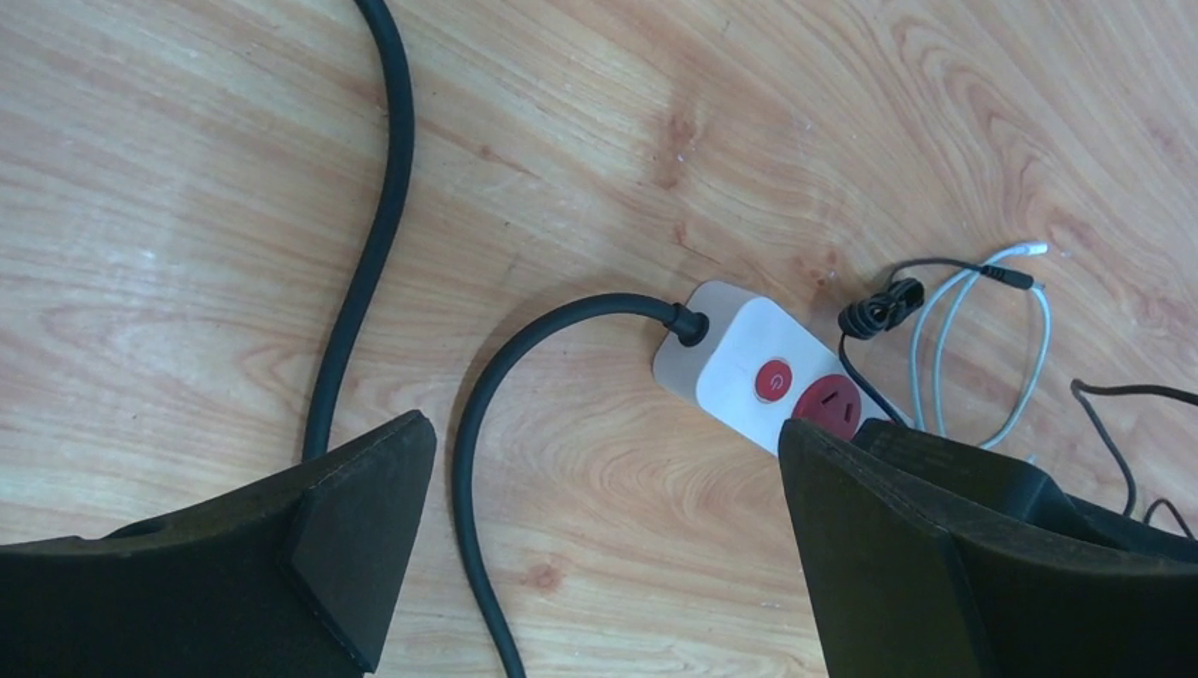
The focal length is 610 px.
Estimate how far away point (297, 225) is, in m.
0.169
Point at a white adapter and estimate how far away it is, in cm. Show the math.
Location: (759, 375)
Opposite edges: (741, 433), (805, 329)
Span in pixels = sqrt((805 - 741)**2 + (433 - 329)**2) = 122 px
Actual span ~ 4.5 cm
Depth = focal length * actual span / span in pixels = 610 * 4.5 / 122 = 22.5 cm
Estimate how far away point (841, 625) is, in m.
0.108
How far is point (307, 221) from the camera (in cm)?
17.0
